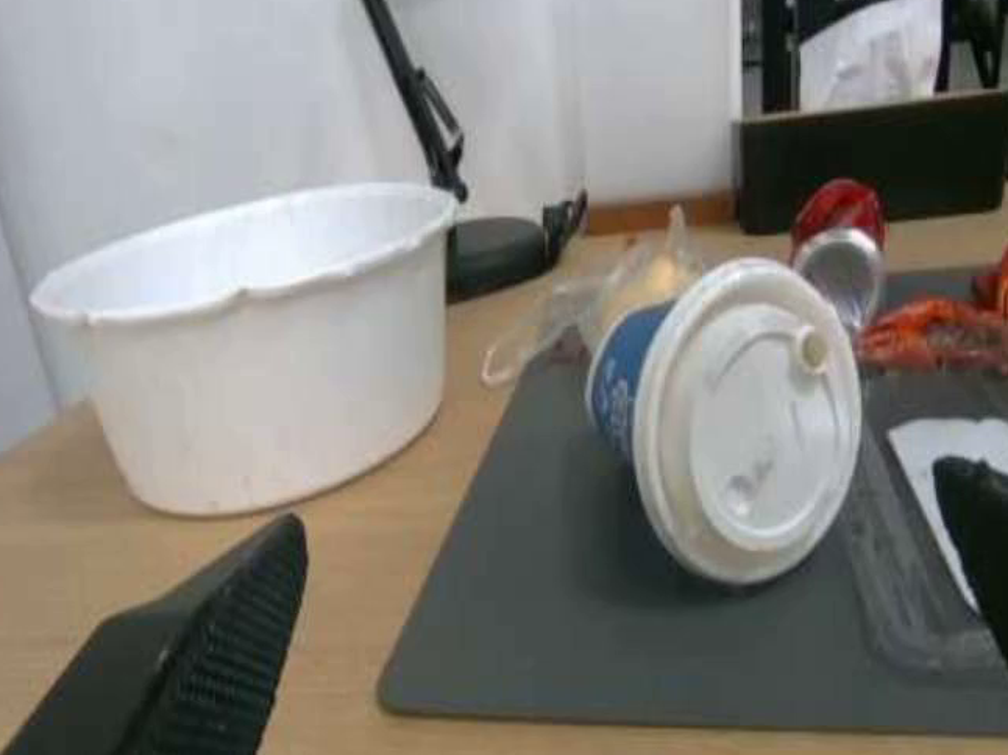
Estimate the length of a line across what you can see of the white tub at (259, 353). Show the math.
Real size ≈ 18.4 cm
Endpoints: (94, 403), (444, 298)
Apparent size = √((444 - 94)² + (403 - 298)²) = 365 px
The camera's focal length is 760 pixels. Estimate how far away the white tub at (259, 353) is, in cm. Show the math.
Depth = focal length × real size / apparent size = 760 × 18.4 / 365 = 38.3 cm
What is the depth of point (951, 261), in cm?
57.0
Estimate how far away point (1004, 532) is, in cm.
9.9
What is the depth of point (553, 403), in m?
0.458
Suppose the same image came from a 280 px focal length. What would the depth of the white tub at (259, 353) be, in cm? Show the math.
Depth = focal length × real size / apparent size = 280 × 18.4 / 365 = 14.1 cm
